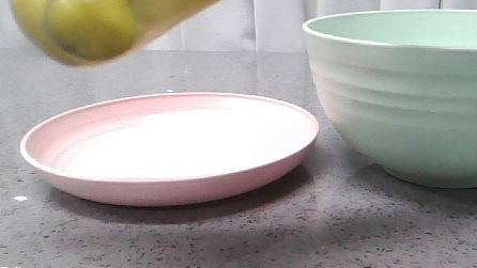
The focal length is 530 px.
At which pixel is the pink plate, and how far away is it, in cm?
(99, 151), 40.0 cm
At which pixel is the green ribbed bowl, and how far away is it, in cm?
(436, 97), 26.7 cm
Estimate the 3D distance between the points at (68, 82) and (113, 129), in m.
0.520
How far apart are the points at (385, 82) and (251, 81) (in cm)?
61.5
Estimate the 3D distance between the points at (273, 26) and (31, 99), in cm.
42.0
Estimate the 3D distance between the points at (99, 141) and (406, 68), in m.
0.260
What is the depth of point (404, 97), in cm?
27.4
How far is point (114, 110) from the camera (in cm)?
43.2
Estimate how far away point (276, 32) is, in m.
0.823
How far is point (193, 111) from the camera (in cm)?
45.7
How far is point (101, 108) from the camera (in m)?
0.425
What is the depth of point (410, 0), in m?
0.799
